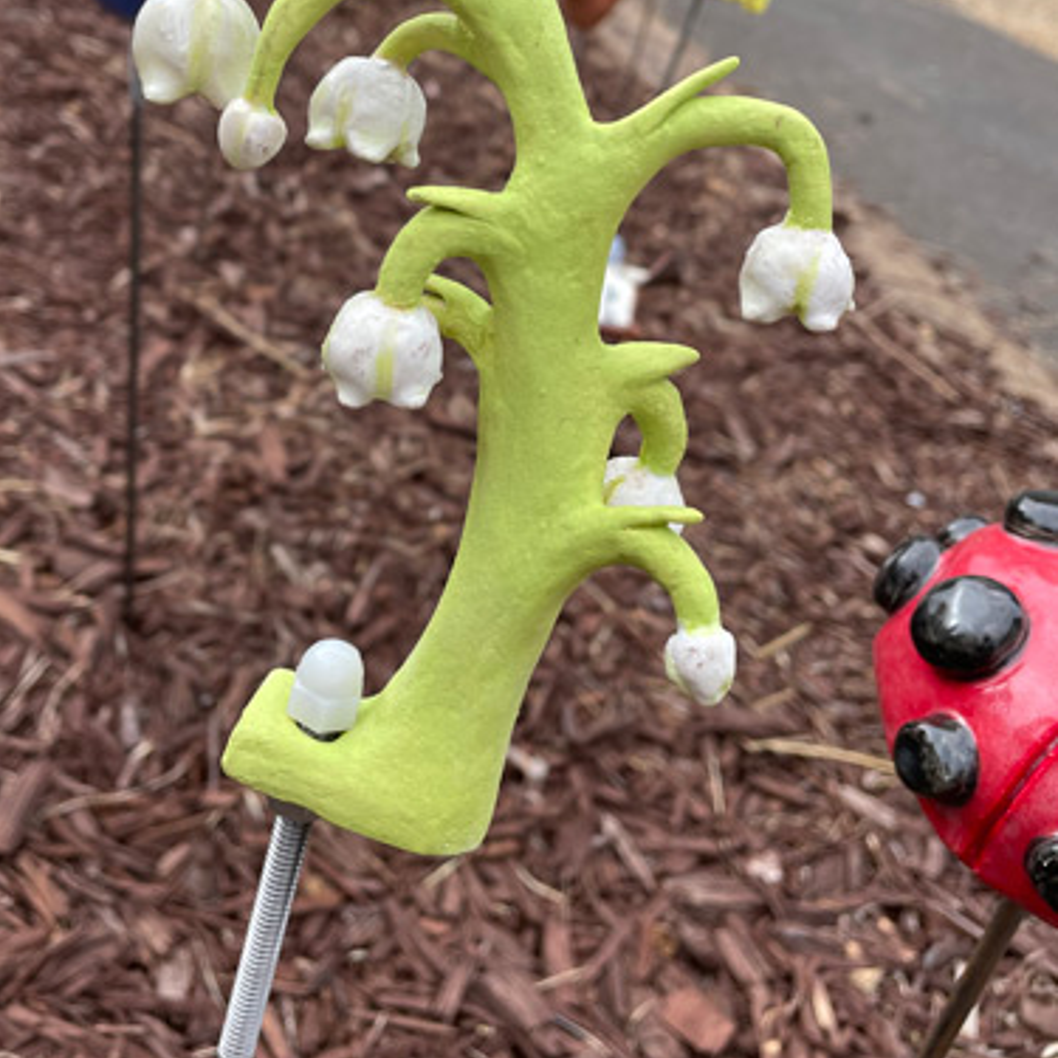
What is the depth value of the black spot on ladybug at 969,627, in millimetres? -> I'd say 487 millimetres.
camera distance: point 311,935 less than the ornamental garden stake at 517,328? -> No.
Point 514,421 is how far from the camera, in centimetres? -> 46.6 centimetres or so.
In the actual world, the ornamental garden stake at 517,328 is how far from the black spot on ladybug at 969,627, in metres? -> That's roughly 0.132 metres.
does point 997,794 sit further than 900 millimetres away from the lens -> No.
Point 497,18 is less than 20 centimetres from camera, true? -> No.
